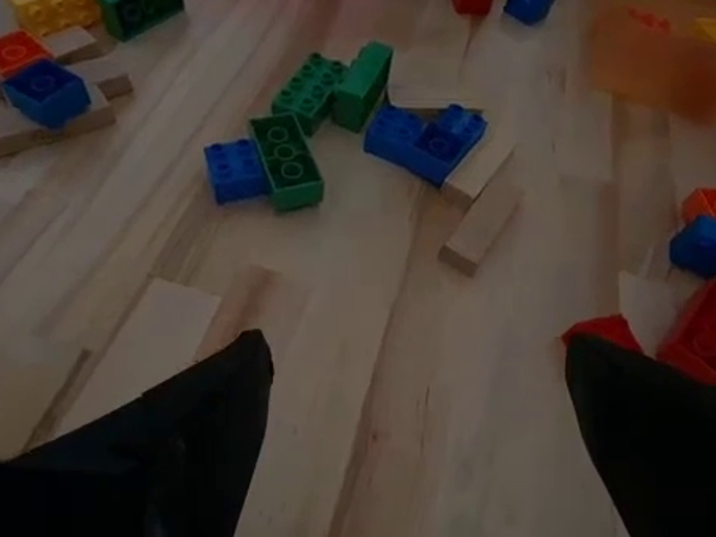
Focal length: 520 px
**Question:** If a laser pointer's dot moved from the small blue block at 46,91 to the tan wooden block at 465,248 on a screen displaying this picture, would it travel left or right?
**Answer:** right

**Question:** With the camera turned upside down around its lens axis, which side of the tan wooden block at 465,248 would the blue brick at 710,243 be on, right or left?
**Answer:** left

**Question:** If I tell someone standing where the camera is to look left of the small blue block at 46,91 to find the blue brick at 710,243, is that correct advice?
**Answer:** no

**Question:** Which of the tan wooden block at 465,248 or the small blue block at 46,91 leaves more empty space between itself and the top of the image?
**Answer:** the tan wooden block

